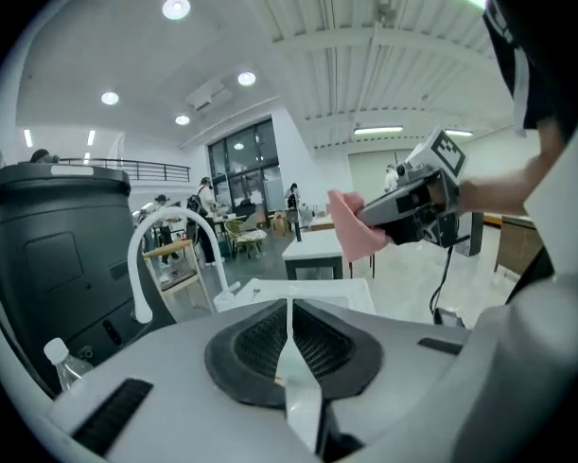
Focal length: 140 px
### Which is the closer of the two, the point at x=237, y=109 or the scrubber near x=351, y=226?
The scrubber near x=351, y=226

### What's the z-distance of the point at x=189, y=125 from the camera in metres?
Roughly 4.38 m

### Along the viewing direction, how far away is the point at x=346, y=161 in metres?
Roughly 5.14 m

### Where along the depth axis is the point at x=327, y=226, counting from the camera in metres?
Roughly 2.47 m

### Between the point at x=401, y=287 and the point at x=271, y=149, which is at greater depth?
The point at x=271, y=149

